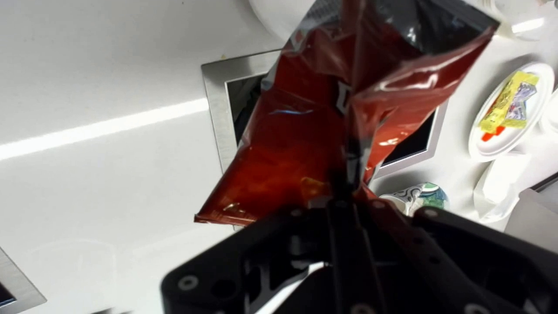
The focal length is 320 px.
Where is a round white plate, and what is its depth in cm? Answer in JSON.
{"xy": [485, 151], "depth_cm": 47.6}
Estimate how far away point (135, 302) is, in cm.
35.0
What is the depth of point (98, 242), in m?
0.29
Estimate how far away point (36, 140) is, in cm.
22.4
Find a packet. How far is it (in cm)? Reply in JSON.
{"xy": [378, 56], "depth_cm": 11.3}
